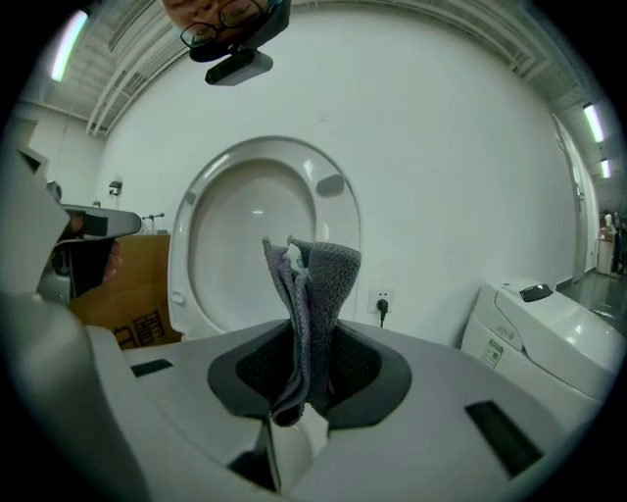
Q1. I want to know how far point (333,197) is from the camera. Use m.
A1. Approximately 0.203 m

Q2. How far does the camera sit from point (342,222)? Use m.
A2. Approximately 0.198 m

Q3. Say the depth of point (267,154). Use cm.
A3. Approximately 22.4 cm

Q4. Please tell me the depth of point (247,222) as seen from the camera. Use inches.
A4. Approximately 9.1 in

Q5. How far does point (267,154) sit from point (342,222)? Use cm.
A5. Approximately 17.4 cm

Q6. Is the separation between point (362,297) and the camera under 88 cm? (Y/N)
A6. Y

